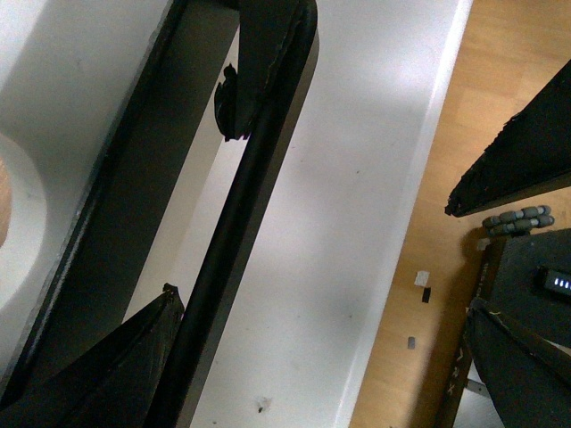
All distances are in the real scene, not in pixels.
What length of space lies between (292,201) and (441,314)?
83.0 cm

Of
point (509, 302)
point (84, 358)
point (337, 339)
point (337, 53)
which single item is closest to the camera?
point (84, 358)

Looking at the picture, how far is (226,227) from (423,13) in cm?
26.5

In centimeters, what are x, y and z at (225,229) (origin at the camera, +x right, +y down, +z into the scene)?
(-1.5, 0.3, 8.7)

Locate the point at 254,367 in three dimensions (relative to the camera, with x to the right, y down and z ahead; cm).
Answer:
(-2.0, 9.9, 23.6)

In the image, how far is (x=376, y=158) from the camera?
0.25 meters

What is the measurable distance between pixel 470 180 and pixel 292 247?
5.83 inches

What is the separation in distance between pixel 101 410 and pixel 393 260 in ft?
0.65

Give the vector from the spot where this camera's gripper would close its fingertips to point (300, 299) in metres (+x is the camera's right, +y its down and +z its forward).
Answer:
(0.001, 0.032, 0.138)

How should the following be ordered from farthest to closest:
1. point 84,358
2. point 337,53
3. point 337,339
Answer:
point 337,53 → point 337,339 → point 84,358

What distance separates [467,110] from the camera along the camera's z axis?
1004 mm

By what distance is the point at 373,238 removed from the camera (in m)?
0.24

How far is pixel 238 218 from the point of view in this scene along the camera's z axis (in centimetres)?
8.7

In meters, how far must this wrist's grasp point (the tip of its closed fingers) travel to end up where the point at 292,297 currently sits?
0.14

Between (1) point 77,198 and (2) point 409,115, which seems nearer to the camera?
(1) point 77,198

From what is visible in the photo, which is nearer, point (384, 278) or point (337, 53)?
point (384, 278)

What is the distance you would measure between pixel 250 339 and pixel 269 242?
0.218 ft

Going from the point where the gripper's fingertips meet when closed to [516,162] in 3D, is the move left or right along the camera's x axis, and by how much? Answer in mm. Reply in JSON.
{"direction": "right", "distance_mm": 55}

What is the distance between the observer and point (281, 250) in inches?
9.75

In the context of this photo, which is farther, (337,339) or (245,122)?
(337,339)

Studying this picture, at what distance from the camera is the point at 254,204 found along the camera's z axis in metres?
0.09

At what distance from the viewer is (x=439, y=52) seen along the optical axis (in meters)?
0.26

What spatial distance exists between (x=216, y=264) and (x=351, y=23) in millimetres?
257

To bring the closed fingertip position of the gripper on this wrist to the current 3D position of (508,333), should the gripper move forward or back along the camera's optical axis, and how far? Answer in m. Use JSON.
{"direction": "back", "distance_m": 0.020}

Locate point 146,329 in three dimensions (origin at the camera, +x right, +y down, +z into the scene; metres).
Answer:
(-0.032, 0.026, 0.083)

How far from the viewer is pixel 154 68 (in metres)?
0.09

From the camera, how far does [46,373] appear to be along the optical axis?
86 millimetres
